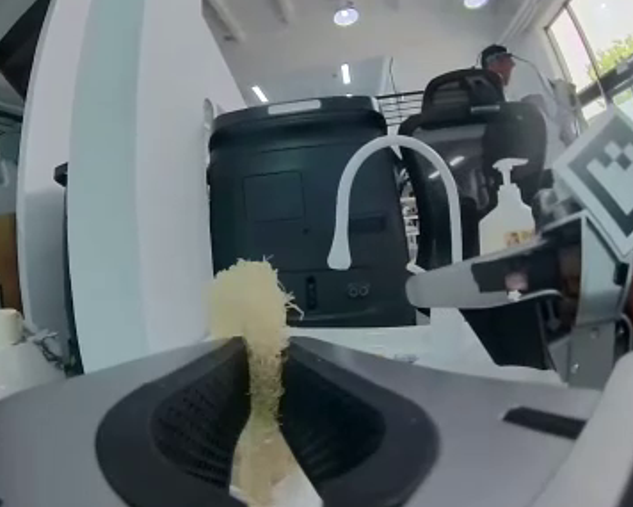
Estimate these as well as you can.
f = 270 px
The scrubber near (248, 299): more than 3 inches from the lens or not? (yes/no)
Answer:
Yes
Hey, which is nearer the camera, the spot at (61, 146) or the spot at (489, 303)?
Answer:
The spot at (489, 303)
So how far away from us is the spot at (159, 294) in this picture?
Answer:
16.2 inches
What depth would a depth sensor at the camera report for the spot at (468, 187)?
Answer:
30.8 inches
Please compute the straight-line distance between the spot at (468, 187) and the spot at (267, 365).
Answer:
34.3 inches
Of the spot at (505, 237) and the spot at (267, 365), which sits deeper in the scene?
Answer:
The spot at (505, 237)
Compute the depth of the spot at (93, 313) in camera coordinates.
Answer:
15.8 inches
